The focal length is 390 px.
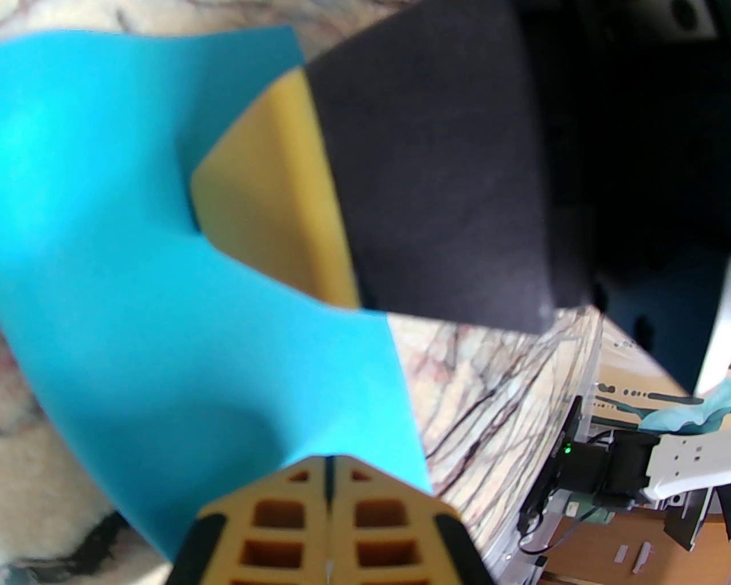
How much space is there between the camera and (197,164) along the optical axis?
75 millimetres

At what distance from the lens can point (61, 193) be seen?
5.5 centimetres

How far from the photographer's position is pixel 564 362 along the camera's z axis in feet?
1.033

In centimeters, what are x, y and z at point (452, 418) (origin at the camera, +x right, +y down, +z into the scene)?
(5.5, 6.2, 15.9)

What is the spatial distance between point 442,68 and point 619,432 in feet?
1.475

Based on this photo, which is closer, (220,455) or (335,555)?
(335,555)

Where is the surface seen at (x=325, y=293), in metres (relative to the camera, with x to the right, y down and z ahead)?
(-0.001, 0.002, 0.056)

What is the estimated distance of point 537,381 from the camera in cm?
25.0

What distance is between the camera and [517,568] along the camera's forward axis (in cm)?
39.1

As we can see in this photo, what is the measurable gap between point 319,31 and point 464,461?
202 mm

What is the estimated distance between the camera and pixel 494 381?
0.189m

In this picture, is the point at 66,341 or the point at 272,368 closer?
the point at 66,341

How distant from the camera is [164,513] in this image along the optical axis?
0.071 m

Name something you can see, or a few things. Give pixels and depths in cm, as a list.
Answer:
- sheet (143, 275): 6.9 cm

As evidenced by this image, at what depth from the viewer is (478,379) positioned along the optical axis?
174 mm

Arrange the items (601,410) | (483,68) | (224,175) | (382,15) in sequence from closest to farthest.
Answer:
(483,68) < (224,175) < (382,15) < (601,410)

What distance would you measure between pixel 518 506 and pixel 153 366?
1.187ft

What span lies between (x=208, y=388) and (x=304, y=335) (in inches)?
1.15
